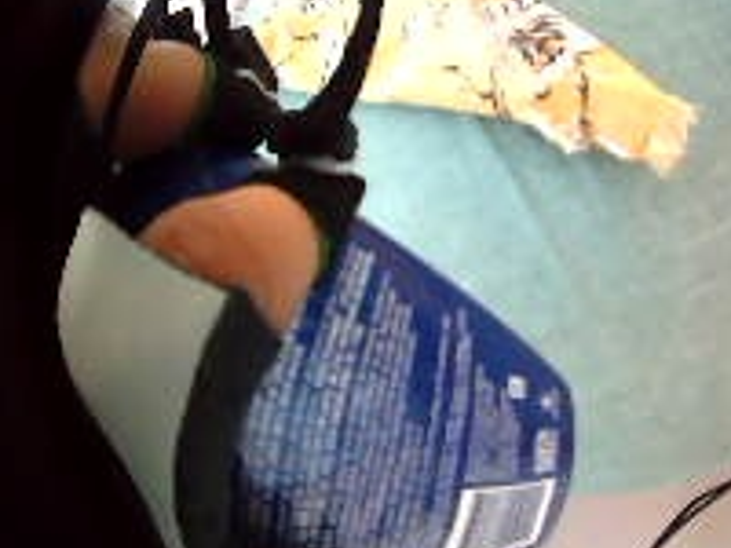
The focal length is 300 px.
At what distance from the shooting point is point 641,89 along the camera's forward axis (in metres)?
0.06

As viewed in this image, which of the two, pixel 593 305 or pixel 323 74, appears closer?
pixel 593 305

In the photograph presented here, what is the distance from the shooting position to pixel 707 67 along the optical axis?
0.151 ft

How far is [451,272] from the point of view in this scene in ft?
0.60

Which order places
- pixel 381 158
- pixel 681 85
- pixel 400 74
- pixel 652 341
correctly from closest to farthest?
pixel 681 85, pixel 652 341, pixel 400 74, pixel 381 158

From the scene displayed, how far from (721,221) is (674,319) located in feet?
0.20

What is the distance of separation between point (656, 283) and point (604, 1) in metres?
0.16

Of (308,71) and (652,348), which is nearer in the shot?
(652,348)

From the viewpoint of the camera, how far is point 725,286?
7.0 centimetres

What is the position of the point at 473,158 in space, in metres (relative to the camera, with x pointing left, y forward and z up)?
(-0.058, 0.153, 0.065)

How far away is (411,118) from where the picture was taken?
0.18 m

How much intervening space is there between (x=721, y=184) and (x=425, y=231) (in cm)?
17.7

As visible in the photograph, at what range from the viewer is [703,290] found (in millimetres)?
80

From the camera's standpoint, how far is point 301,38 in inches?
8.61

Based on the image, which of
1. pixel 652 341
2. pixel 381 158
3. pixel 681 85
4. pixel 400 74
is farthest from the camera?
pixel 381 158

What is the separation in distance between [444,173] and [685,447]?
0.846 ft

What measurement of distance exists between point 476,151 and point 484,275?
7.3 centimetres

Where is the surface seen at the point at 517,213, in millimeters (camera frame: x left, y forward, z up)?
(-80, 143, 32)

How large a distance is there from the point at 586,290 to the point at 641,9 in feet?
0.54

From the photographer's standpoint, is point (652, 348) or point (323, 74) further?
point (323, 74)

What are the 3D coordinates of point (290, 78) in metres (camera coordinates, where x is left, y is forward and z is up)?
(0.087, 0.238, 0.161)

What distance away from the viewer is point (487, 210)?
15.5 centimetres

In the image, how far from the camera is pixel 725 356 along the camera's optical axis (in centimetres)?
7.6
